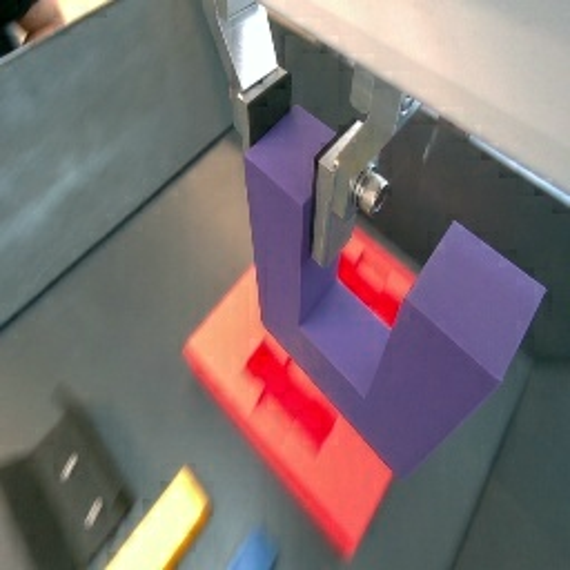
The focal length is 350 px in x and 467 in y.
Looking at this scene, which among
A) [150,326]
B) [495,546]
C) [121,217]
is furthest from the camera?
[121,217]

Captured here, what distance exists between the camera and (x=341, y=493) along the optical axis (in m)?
0.323

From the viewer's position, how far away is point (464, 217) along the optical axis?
1.361ft

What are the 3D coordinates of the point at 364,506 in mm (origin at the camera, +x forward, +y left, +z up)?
(318, -79, -153)

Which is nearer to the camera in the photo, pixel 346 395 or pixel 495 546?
pixel 346 395

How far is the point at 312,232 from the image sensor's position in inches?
5.60

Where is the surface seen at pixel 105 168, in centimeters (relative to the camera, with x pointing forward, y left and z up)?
(51.6, 25.9, 13.1)

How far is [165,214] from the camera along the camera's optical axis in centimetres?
54.0

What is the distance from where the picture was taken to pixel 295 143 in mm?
140

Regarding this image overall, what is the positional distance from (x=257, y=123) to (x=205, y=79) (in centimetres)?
52.2

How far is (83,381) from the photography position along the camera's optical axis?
0.426 metres

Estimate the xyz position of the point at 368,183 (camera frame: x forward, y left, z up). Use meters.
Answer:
(0.113, -0.029, 0.025)

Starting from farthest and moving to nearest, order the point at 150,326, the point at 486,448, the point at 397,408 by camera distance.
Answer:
the point at 150,326
the point at 486,448
the point at 397,408

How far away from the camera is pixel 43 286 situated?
478 mm

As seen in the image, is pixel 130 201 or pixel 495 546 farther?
pixel 130 201

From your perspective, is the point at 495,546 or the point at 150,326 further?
the point at 150,326

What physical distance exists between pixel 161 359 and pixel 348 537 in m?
0.267

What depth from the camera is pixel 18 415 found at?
410mm

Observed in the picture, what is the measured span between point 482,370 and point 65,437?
43.5 cm

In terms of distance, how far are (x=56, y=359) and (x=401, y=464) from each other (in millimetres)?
436

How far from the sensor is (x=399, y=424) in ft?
0.496

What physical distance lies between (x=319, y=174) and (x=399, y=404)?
3.07 inches

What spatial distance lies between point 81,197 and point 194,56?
0.844 ft
